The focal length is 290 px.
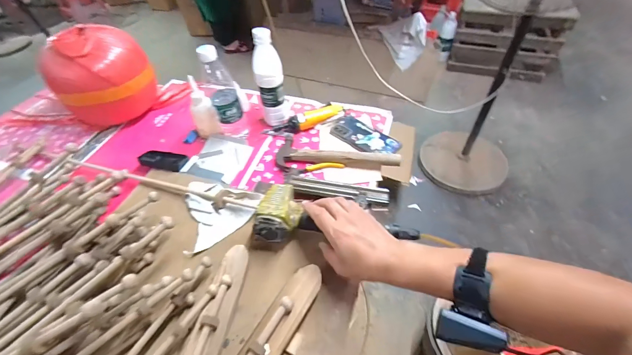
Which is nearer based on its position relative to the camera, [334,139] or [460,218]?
[334,139]

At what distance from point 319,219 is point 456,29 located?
1.72m

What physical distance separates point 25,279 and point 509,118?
5.519 feet

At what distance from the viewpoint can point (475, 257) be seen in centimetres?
34.8

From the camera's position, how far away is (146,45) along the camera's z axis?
230.6 cm

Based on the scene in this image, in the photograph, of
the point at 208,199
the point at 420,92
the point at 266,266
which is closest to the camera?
the point at 266,266

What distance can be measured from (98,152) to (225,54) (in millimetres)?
1675

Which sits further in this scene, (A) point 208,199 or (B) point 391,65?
(B) point 391,65

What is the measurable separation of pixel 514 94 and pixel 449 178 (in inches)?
27.19

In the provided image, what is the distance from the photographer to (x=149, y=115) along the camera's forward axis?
2.596 ft

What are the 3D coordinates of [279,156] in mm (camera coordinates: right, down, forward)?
(-81, -46, 654)

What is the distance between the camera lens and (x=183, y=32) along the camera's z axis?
2.27 metres

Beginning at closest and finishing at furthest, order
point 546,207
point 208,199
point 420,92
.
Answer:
point 208,199, point 546,207, point 420,92

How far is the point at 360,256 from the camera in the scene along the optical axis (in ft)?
1.30

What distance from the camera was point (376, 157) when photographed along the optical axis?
61.0 centimetres

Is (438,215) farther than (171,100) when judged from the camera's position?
Yes

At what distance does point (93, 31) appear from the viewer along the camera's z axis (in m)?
0.66

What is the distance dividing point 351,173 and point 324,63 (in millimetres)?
1576

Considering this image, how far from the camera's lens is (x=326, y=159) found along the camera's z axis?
635 millimetres

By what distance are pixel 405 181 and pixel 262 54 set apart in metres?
0.77

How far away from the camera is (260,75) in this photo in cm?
63.6

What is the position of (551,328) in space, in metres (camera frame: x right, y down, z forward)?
(0.235, 0.151, 0.294)

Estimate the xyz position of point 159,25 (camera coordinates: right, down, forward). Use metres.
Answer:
(-1.221, -1.185, 2.293)
